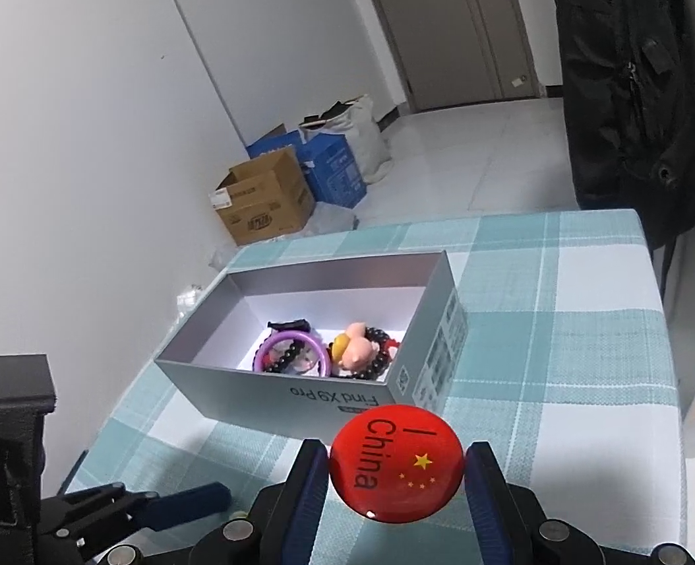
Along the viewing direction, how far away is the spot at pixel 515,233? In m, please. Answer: The spot at pixel 515,233 sits about 0.319 metres away.
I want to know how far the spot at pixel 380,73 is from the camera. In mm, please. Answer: The spot at pixel 380,73 sits about 2347 millimetres away.
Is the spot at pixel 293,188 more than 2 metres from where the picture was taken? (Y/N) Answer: N
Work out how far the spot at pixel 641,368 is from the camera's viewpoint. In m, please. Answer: It's 0.171 metres away.
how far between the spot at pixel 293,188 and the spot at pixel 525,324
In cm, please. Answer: They're about 108.5 centimetres apart.
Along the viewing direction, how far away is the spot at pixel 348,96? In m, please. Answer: The spot at pixel 348,96 sits about 2.054 metres away.
